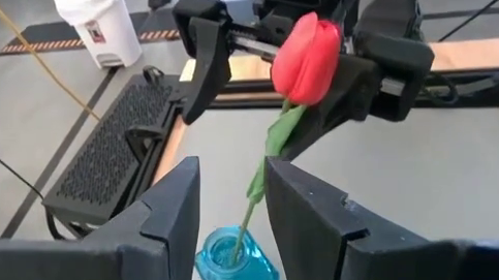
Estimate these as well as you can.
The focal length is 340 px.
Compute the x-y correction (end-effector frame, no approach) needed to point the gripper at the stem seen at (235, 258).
right 0.8 in and down 6.6 in

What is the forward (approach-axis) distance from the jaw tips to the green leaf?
3.3 in

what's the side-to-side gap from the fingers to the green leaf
right 1.4 in

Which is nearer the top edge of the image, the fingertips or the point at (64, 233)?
the fingertips

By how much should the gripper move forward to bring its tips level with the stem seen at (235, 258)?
5.7 in

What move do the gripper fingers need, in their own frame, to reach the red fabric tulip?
right 1.6 in, up 1.2 in and forward 2.6 in

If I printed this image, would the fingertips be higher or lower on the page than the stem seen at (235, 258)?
higher

